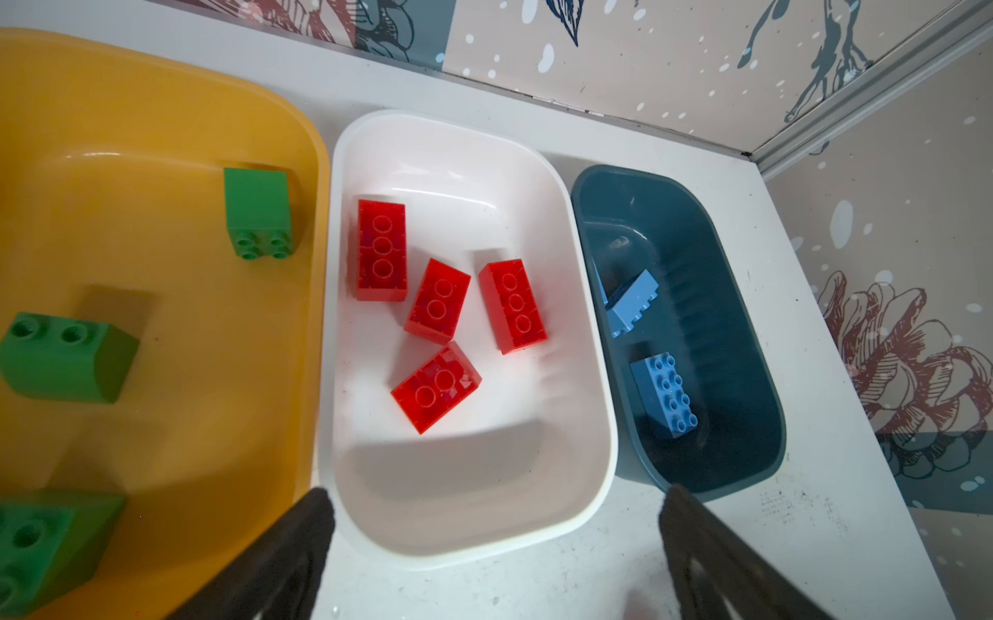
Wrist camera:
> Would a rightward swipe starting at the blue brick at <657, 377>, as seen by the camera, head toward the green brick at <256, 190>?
No
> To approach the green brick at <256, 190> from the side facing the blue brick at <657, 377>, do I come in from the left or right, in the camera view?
Right
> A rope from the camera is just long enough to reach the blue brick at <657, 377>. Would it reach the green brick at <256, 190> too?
Yes
